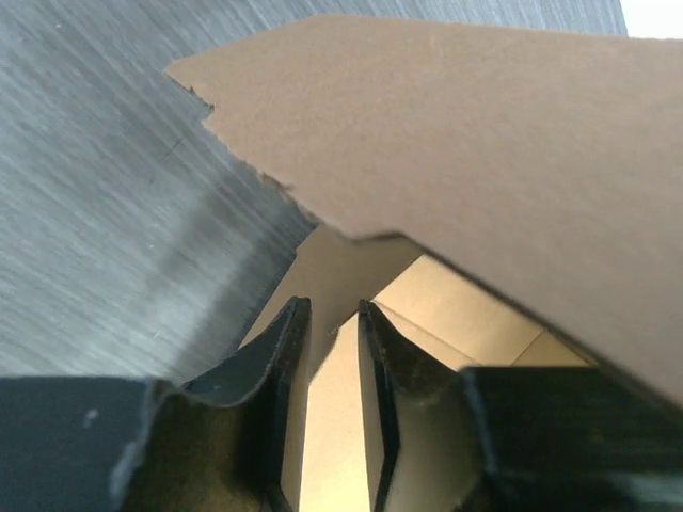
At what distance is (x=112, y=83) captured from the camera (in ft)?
0.571

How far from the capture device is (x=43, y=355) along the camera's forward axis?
0.614 ft

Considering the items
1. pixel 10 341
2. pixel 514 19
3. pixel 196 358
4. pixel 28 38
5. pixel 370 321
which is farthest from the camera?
pixel 514 19

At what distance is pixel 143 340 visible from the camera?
0.208 metres

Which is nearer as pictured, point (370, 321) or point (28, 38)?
point (370, 321)

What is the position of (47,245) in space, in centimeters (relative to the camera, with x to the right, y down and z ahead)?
(-12.6, -0.5, 17.7)

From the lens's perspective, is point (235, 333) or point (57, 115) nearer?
point (57, 115)

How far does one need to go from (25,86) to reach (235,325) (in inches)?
5.52

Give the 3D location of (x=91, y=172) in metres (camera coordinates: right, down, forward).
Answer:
(-0.108, -0.037, 0.178)

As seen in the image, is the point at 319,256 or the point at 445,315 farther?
the point at 445,315

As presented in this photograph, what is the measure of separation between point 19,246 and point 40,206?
0.019 m

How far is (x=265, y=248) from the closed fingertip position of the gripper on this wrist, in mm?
89

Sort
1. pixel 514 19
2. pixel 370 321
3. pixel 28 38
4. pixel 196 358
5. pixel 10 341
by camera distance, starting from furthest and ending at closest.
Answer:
pixel 514 19, pixel 196 358, pixel 10 341, pixel 28 38, pixel 370 321

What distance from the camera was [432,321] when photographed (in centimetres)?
29.4

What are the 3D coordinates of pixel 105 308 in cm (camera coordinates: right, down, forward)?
(-11.1, 2.4, 19.5)

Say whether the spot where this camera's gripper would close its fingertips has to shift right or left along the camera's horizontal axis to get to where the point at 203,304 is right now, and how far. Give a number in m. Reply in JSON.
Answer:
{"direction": "left", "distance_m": 0.069}

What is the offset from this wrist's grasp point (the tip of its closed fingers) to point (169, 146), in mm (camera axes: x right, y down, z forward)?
(-76, -69, 41)

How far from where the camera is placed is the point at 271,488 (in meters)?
0.073

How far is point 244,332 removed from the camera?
233 millimetres

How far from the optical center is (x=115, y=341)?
0.661ft

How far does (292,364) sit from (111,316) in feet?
0.468

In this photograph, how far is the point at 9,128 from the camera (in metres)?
0.162

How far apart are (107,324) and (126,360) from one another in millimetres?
21

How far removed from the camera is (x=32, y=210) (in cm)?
17.2

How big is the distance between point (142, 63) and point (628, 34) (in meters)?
0.361

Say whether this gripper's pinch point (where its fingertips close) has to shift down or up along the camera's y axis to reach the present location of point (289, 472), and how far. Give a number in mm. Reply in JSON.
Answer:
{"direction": "down", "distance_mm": 28}

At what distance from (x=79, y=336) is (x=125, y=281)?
3.3 cm
